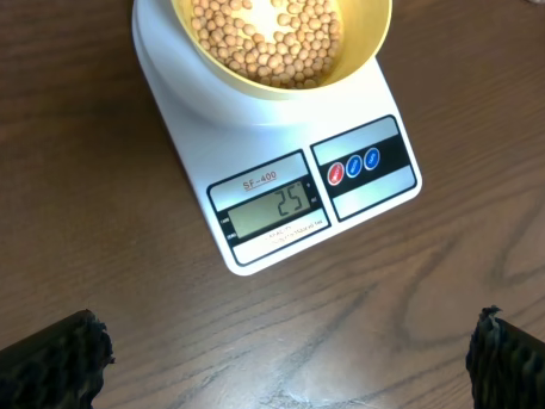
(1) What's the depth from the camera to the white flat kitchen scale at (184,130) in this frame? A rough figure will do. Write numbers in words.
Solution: twenty-four centimetres
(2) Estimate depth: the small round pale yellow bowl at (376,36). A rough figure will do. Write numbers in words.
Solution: twenty-one centimetres
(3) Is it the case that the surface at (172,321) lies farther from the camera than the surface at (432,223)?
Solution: no
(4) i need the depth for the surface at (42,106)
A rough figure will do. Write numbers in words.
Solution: twenty-five centimetres
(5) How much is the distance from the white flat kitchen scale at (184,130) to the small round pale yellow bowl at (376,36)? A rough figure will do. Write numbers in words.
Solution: twelve centimetres
